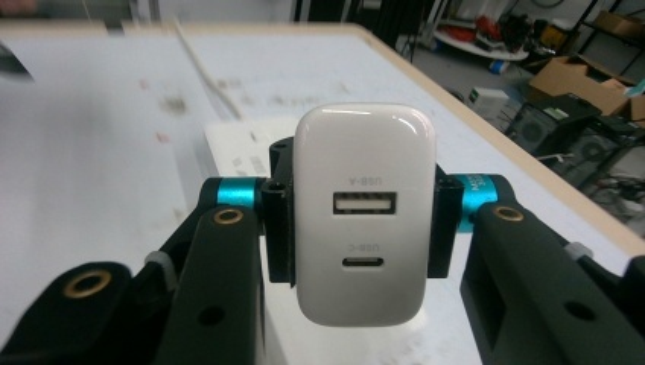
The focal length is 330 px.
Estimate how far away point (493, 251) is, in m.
0.066
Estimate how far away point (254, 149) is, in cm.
27.1
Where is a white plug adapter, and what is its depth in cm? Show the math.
Location: (364, 143)
Endpoints: (365, 104), (365, 326)
Span in pixels = 326 − 104 = 222 px
True span ≈ 5.6 cm
Depth = focal length × true span ÷ span in pixels = 330 × 5.6 ÷ 222 = 8.3 cm
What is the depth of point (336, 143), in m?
0.077
